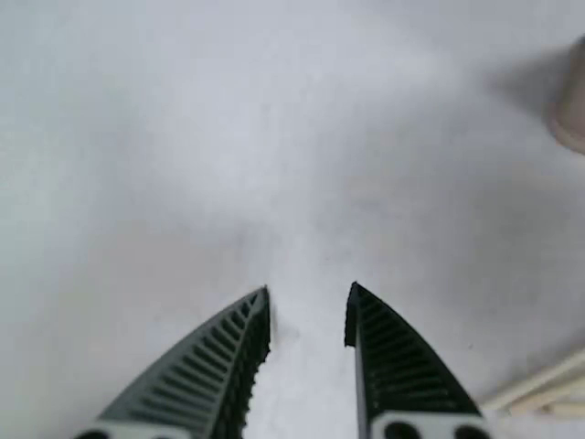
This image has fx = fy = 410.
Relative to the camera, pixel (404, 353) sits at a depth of 98 millimeters.
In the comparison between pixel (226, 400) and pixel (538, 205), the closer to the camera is pixel (226, 400).
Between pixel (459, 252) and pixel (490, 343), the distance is 38 millimeters.
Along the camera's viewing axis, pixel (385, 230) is 180 millimeters out.
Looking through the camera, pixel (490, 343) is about 169 millimeters away.
